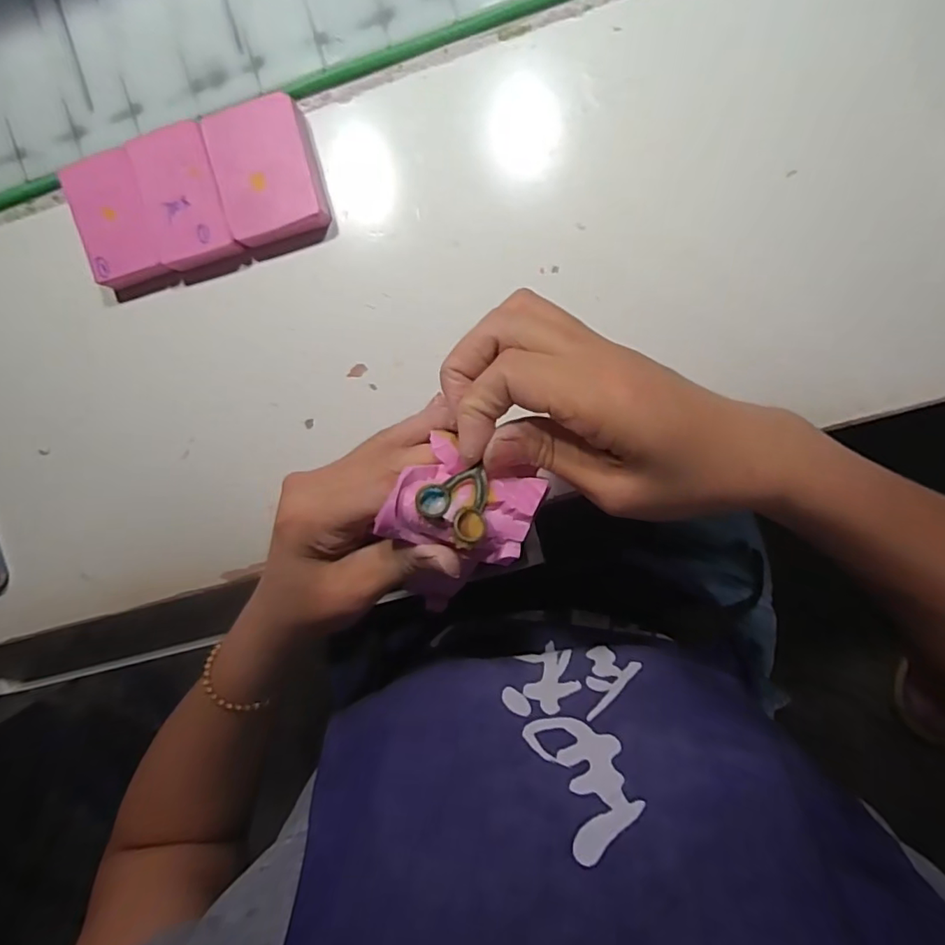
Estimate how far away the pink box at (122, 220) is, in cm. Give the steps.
Opposite edges: (89, 156), (137, 285)
Real span ≈ 8.0 cm
Apparent span = sqrt((137 - 89)^2 + (285 - 156)^2) = 138 px
Focal length ≈ 560 px
Depth = focal length * real span / apparent span = 560 * 8.0 / 138 = 32.5 cm
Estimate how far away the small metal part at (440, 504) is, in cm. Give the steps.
Opposite edges: (469, 469), (469, 546)
Real span ≈ 3.1 cm
Apparent span = 546 - 469 = 77 px
Depth = focal length * real span / apparent span = 560 * 3.1 / 77 = 22.5 cm
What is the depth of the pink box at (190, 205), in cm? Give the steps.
Opposite edges: (157, 130), (206, 265)
Real span ≈ 8.2 cm
Apparent span = sqrt((206 - 157)^2 + (265 - 130)^2) = 144 px
Depth = focal length * real span / apparent span = 560 * 8.2 / 144 = 31.9 cm
